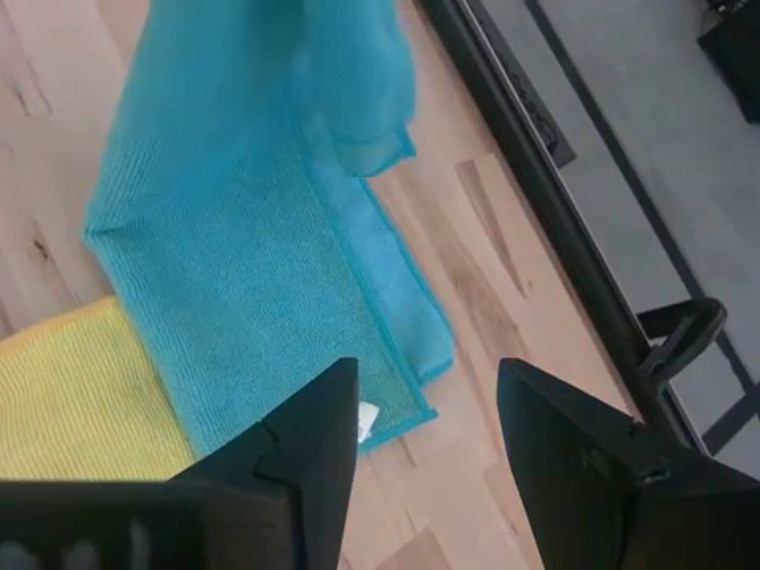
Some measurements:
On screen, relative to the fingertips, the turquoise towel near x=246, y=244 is higher.
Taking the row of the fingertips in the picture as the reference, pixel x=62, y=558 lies below it.
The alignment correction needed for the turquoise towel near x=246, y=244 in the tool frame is 8.6cm left and 2.2cm down.
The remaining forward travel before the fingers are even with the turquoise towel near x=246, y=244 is 17.7cm.
